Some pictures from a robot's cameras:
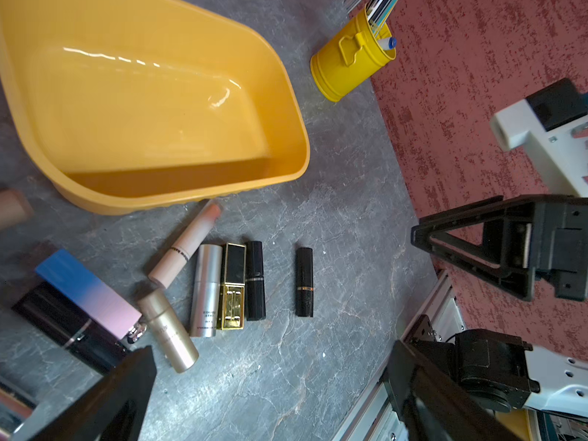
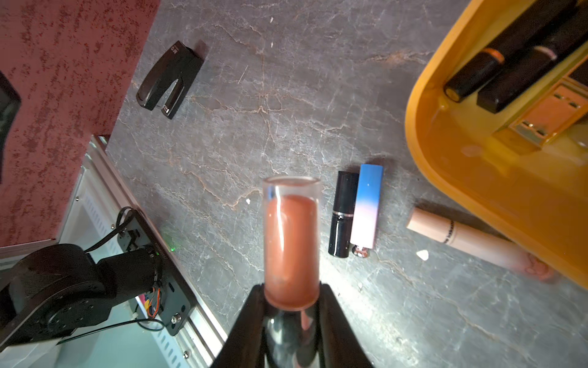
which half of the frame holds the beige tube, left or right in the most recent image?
Right.

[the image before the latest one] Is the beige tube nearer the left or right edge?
Left.

